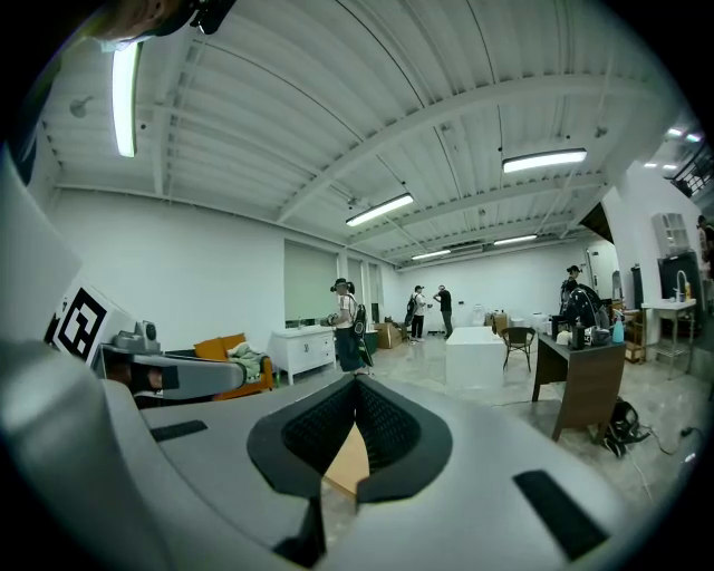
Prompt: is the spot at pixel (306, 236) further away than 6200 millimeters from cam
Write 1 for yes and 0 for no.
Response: 0

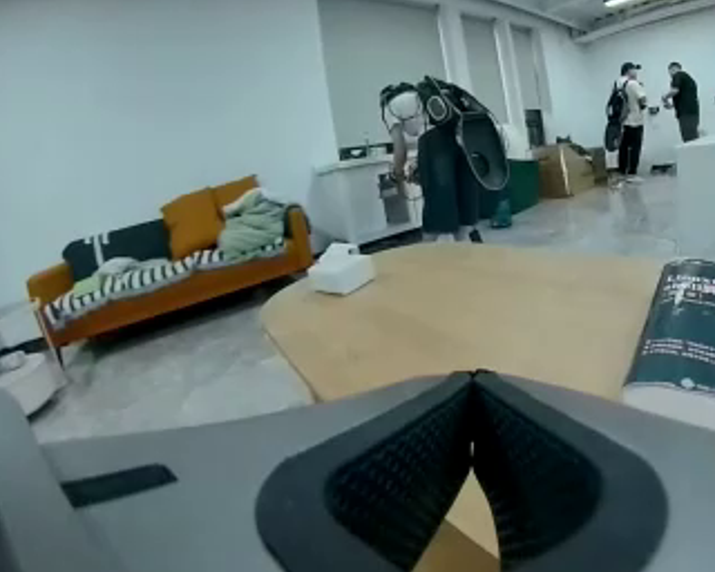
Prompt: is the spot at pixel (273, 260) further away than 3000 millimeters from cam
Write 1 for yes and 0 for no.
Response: 0

